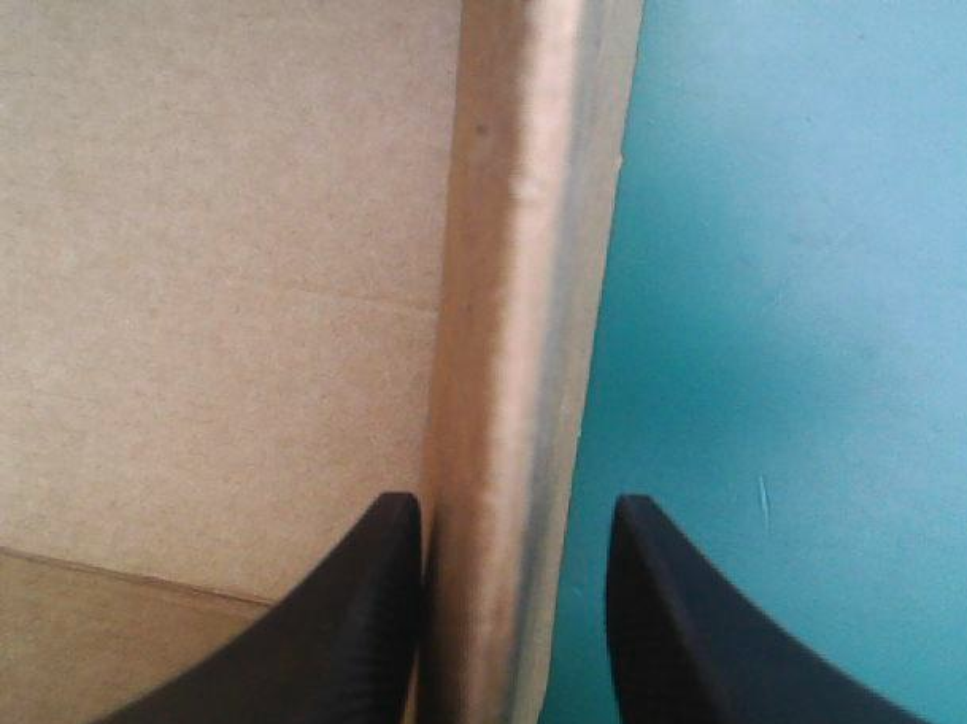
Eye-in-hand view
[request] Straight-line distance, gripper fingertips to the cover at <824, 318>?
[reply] The gap is 0.082 m.
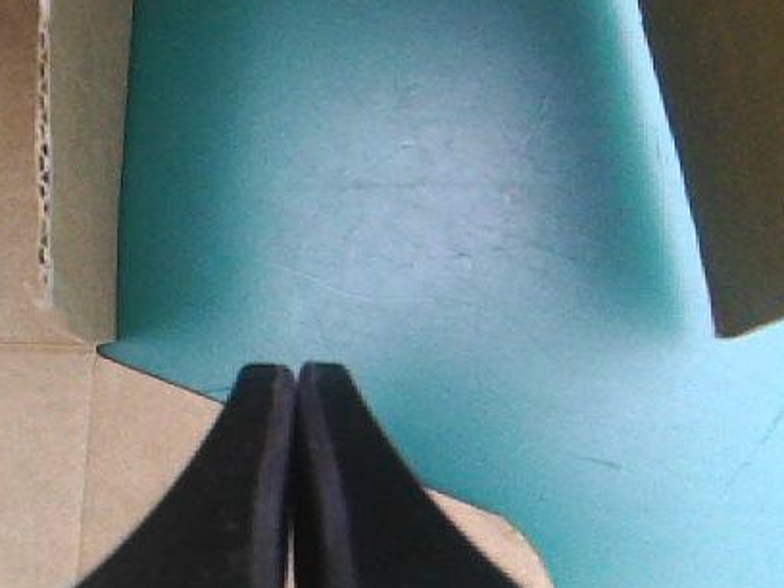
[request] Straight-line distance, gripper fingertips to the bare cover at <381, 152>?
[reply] The gap is 0.097 m.
